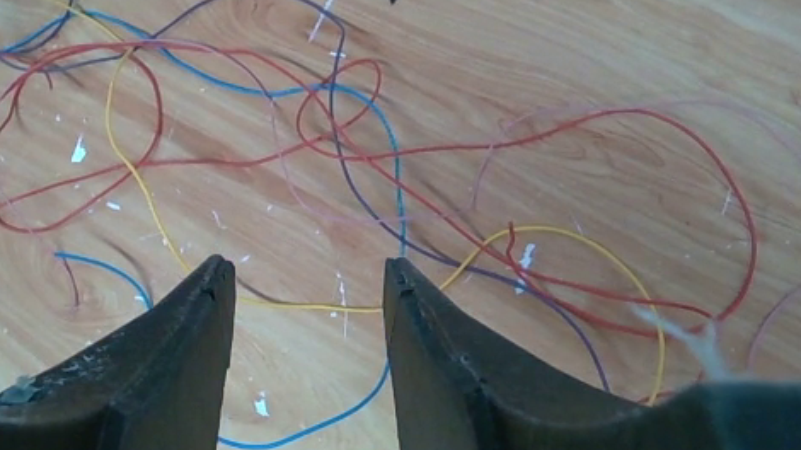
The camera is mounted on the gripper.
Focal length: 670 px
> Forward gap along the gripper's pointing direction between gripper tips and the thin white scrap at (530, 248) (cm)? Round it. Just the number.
11
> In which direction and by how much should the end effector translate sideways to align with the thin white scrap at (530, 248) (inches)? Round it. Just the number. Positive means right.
5
